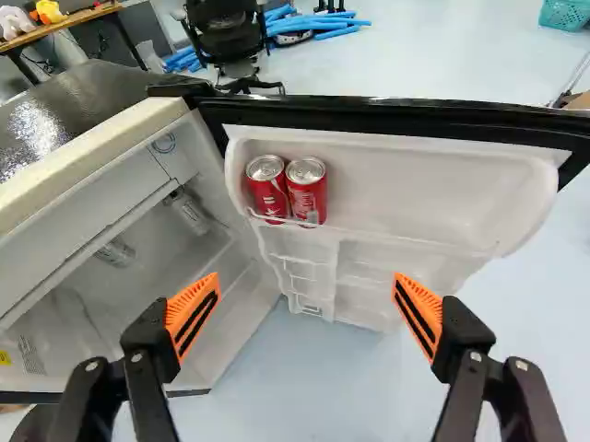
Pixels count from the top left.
Query: Estimate the distance between the camera and pixel [336, 178]. Reply in plain English.
Result: Depth: 323mm.
Query: Is distance camera to the nearer-to-hinge can @ [268, 188] smaller than 500mm? (yes/no)
Result: yes
Query: Need depth of the door @ [405, 194] from the camera. Reply in plain English.
Result: Close to 314mm.
Query: How far is pixel [537, 113] from where the picture was taken? Reply in plain English.
Result: The camera is 201mm from pixel [537, 113].
